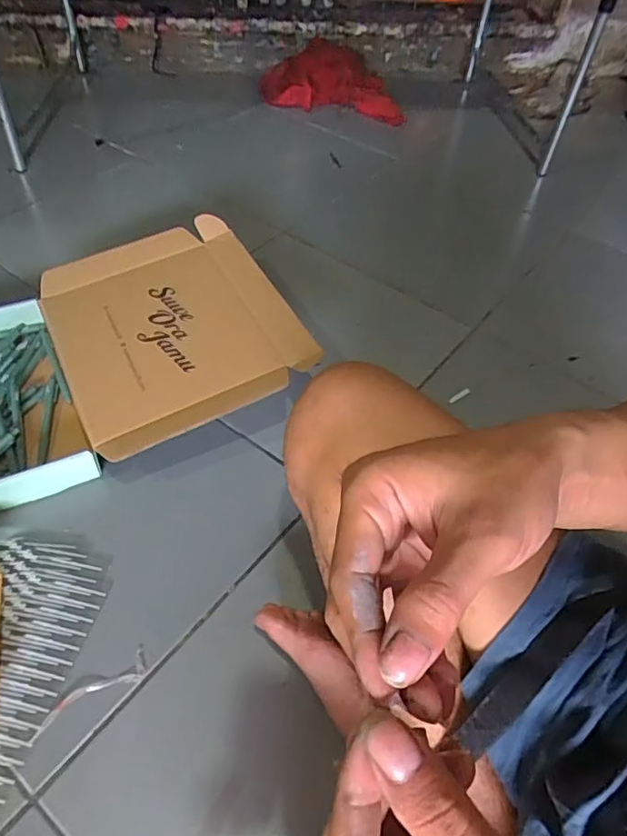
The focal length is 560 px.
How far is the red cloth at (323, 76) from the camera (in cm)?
134.1
